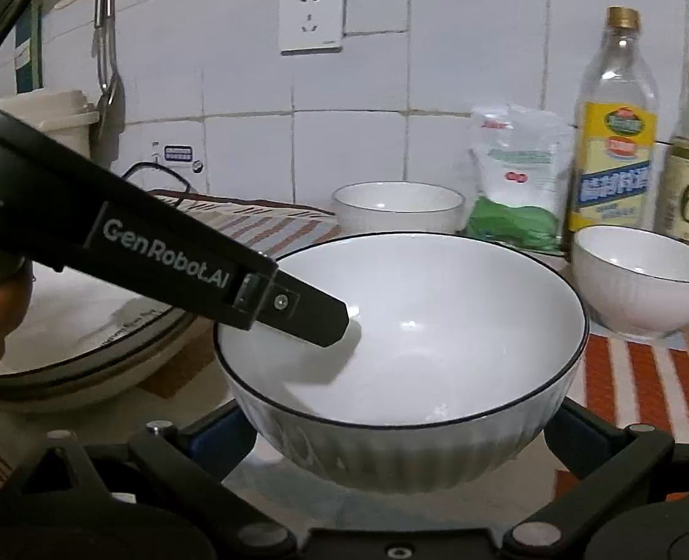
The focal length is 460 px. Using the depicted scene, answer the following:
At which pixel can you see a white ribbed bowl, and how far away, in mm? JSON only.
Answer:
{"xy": [406, 338], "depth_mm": 179}

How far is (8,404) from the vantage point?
188 mm

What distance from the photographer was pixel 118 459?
0.254 ft

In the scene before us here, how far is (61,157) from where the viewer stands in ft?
0.225

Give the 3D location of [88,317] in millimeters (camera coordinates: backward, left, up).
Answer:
(-320, 200, -27)

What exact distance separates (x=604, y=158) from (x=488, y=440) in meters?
0.377

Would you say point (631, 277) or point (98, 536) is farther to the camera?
point (631, 277)

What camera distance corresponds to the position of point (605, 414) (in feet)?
0.710

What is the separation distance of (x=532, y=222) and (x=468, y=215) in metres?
0.098

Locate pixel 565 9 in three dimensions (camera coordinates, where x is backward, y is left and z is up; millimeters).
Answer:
(-381, -219, 285)

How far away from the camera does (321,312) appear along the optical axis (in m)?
0.147

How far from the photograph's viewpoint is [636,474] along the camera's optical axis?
0.063 metres

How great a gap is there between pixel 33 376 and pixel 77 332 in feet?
0.419

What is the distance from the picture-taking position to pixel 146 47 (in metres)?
0.623

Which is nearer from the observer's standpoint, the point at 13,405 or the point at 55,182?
the point at 55,182

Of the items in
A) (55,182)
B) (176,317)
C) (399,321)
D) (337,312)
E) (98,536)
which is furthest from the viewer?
(176,317)

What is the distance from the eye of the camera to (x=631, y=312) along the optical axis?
0.873ft

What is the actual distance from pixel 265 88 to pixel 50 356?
16.89 inches
